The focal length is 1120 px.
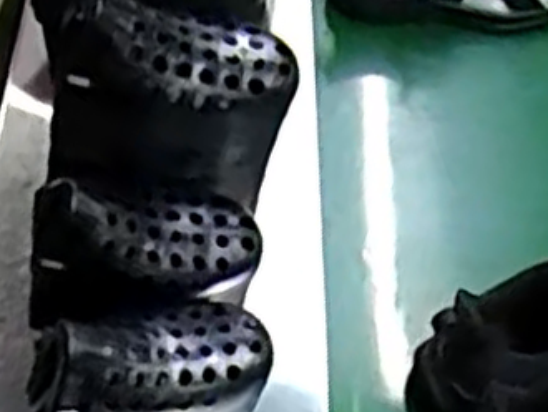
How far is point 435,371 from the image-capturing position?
0.70 metres

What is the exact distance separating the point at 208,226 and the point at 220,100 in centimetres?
7.3

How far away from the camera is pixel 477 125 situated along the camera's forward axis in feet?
3.17

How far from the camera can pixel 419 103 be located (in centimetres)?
101.9

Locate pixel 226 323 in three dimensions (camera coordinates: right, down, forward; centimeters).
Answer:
(-2.6, 6.4, 61.9)

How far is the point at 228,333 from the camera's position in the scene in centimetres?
61.4

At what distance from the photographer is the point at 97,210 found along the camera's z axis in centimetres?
60.8

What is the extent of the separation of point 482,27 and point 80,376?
55.0 cm

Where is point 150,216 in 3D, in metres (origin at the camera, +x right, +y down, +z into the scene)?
(-0.070, 0.006, 0.634)

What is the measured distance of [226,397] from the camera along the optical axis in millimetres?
614

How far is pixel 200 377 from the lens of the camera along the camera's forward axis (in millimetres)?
599

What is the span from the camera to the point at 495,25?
38.25 inches

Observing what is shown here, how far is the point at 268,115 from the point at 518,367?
210 millimetres

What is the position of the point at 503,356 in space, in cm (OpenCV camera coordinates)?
(13.6, 8.8, 66.6)

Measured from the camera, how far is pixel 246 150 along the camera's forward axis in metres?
0.71

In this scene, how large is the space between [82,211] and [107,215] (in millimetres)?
13
